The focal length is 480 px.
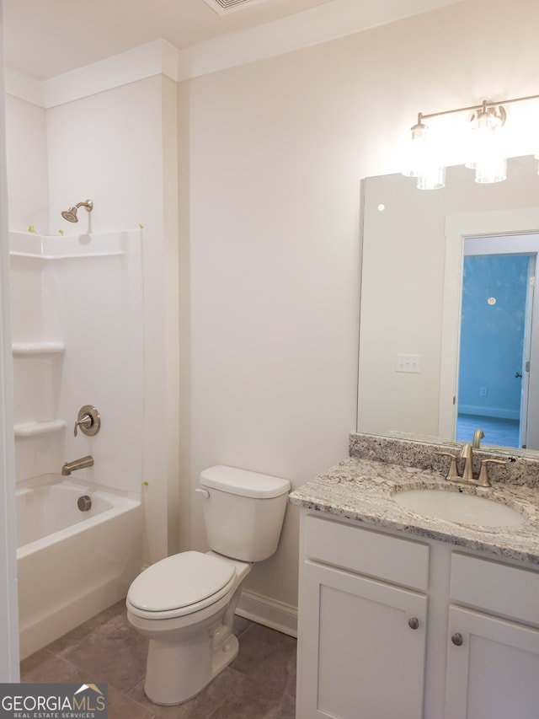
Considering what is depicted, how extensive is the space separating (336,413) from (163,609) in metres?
1.00

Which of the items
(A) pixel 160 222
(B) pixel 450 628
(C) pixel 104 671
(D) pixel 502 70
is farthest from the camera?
(A) pixel 160 222

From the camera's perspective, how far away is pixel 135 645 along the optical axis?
2.12 metres

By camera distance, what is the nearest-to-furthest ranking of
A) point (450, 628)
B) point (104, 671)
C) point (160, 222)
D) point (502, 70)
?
point (450, 628), point (502, 70), point (104, 671), point (160, 222)

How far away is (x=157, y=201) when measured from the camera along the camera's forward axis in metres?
2.39

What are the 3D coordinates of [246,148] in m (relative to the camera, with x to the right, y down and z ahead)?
(-0.11, -0.98, 2.23)

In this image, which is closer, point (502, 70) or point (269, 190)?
point (502, 70)

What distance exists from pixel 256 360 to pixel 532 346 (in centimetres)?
115

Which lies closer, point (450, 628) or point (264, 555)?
point (450, 628)

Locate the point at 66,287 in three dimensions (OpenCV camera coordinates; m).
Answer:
(-1.15, -0.41, 2.72)

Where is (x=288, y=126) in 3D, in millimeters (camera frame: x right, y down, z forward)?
(83, -1023, 2113)

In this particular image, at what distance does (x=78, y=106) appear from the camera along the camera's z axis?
2.61 m

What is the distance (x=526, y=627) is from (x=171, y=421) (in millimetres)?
1756

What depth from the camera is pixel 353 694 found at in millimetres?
1505

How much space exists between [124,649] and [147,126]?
244cm

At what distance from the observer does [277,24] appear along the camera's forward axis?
2.07 metres

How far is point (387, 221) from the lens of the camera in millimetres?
1915

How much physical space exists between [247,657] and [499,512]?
127 centimetres

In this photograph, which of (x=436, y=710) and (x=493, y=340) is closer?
(x=436, y=710)

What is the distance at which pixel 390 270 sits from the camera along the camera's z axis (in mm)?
1920

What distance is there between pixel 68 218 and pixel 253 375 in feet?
4.31

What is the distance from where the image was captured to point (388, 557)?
142 cm

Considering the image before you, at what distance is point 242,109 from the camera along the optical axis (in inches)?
87.6
